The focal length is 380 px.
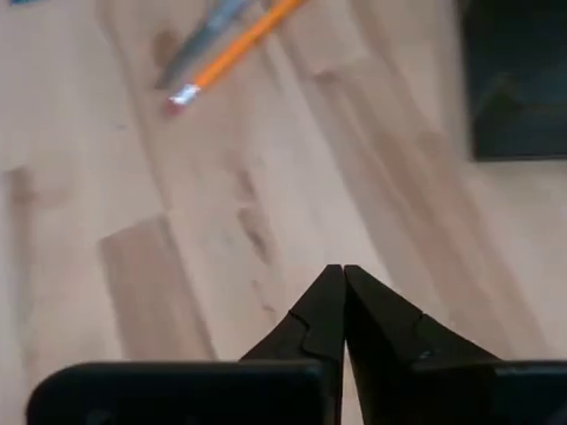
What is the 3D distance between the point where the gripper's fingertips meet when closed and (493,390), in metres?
0.074

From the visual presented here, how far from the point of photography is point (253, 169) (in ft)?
0.661

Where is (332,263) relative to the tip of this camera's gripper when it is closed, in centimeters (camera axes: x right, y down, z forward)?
(0.5, 0.5, 7.2)

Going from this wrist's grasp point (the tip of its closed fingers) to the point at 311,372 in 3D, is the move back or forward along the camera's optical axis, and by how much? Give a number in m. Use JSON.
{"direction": "back", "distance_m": 0.073}

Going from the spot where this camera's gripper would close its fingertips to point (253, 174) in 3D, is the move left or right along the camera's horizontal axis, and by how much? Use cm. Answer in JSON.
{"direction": "left", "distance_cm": 3.4}

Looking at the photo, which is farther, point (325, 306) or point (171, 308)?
point (171, 308)

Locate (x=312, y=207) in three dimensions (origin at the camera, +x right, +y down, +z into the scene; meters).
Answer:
(0.015, -0.003, 0.190)

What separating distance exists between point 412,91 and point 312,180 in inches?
2.83

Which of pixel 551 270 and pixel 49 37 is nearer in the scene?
pixel 551 270

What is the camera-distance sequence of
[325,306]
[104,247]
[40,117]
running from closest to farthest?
[325,306] → [104,247] → [40,117]

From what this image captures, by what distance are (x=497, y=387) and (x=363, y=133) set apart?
0.174 meters

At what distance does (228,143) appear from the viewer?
0.685 ft

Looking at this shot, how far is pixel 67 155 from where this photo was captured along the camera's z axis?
224mm

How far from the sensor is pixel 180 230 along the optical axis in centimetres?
19.9

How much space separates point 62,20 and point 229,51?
0.121 meters

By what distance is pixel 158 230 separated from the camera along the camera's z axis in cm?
20.1

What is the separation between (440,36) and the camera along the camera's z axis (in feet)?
0.674

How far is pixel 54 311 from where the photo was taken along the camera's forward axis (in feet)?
0.648

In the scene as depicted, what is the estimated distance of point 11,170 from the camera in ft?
0.747

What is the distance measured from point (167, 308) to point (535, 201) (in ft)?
0.597

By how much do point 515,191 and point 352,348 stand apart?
134 mm

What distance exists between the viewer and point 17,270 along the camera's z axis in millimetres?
208

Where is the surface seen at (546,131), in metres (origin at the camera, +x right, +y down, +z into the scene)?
(0.108, -0.033, 0.150)

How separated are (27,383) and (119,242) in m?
0.076

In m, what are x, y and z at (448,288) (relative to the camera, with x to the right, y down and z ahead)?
(0.074, 0.034, 0.167)

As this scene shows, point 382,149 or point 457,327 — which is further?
point 382,149

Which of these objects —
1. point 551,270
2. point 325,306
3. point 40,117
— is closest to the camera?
point 325,306
